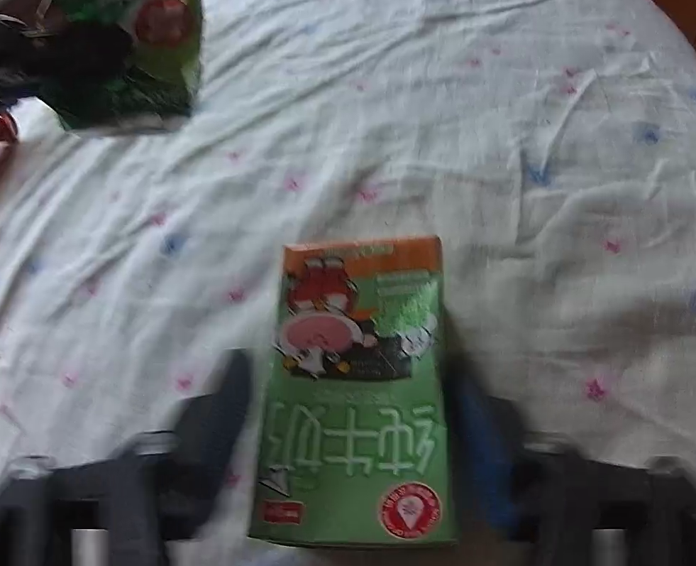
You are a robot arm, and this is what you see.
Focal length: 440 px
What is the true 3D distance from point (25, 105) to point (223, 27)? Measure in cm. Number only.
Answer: 23.6
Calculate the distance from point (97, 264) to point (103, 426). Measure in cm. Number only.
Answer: 8.3
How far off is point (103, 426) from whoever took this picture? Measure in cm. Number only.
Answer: 14.1
